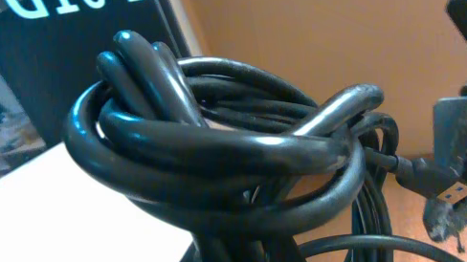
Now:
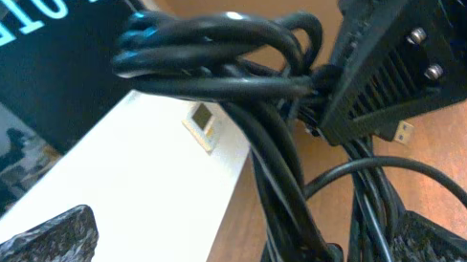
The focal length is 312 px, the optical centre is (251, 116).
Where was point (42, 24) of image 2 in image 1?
[78, 9]
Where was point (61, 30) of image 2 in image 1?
[94, 19]
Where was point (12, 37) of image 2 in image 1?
[46, 14]
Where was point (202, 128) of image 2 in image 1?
hidden
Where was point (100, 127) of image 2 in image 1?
hidden
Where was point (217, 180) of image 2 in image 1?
hidden
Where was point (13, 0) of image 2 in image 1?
out of view
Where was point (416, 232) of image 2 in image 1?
on the gripper
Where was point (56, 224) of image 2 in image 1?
on the gripper
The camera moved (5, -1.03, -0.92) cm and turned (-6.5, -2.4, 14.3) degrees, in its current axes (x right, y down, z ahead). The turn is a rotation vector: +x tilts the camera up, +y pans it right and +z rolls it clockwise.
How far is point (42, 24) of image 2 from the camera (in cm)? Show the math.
In image 1: (78, 9)
Lens distortion: small
Corrected for the turn = (78, 9) rotated by (6.5, 2.4, -14.3) degrees = (63, 17)
Shift in x = 63 - 42 = 21 px
Pixels from centre = 63 - 251 = -188 px
Depth = (focal length · move right - pixels from centre · move ahead) / shift = (312 · 5 - (-188) · (-0.92)) / 21 = (1560 - 172.96) / 21 = 1387.04 / 21 = 66.0 cm
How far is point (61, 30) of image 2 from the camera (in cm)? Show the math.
In image 1: (94, 19)
Lens distortion: small
Corrected for the turn = (94, 19) rotated by (6.5, 2.4, -14.3) degrees = (81, 23)
Shift in x = 81 - 61 = 20 px
Pixels from centre = 81 - 251 = -170 px
Depth = (focal length · move right - pixels from centre · move ahead) / shift = (312 · 5 - (-170) · (-0.92)) / 20 = (1560 - 156.4) / 20 = 1403.6 / 20 = 70.2 cm
